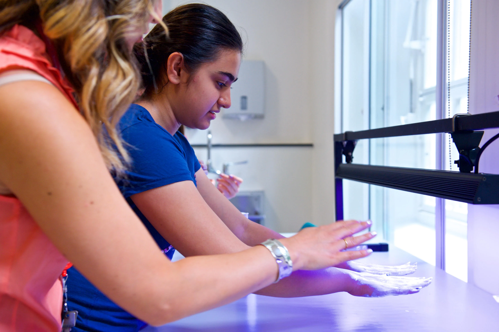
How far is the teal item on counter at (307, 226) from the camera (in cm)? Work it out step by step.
Opposite edges: (299, 230), (316, 226)
Physical span ≈ 7.2 cm
Span in the image = √((316 − 299)² + (230 − 226)²) = 17 px
Focal length ≈ 350 px
Distance = focal length × physical span ÷ span in the image = 350 × 7.2 ÷ 17 = 148.2 cm
